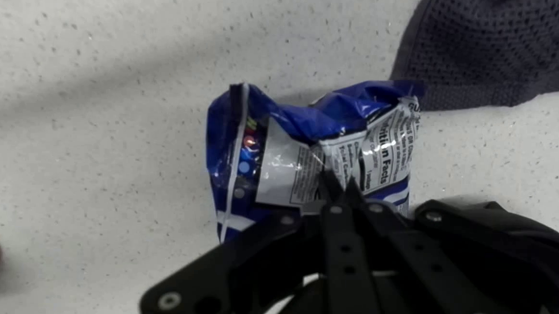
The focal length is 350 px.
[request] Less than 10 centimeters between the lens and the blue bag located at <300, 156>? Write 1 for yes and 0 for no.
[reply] 0
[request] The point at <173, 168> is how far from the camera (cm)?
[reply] Close to 24.7 centimeters.
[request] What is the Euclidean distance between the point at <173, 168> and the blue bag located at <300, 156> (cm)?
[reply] Roughly 12.2 centimeters in a straight line.
